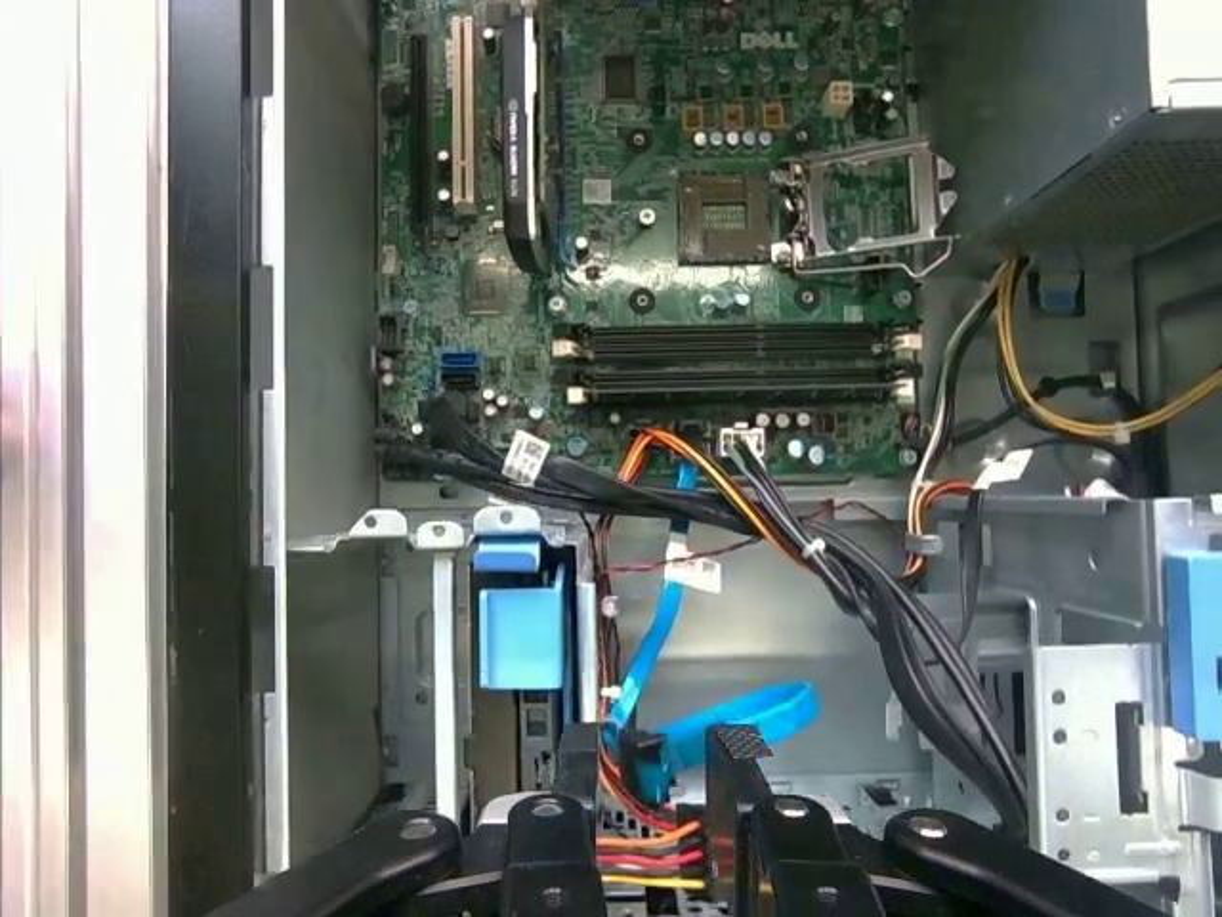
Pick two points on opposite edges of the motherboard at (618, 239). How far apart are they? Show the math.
True size ≈ 24.3 cm
Edges: (380, 239), (934, 239)
Size in pixels = 934 - 380 = 554 px
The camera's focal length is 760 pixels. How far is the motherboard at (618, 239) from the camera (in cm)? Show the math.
Distance = focal length * true size / size in pixels = 760 * 24.3 / 554 = 33.3 cm
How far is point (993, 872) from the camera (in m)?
0.097
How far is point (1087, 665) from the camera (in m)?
0.192
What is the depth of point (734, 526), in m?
0.290
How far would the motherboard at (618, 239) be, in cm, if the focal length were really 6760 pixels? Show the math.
Distance = focal length * true size / size in pixels = 6760 * 24.3 / 554 = 296.5 cm
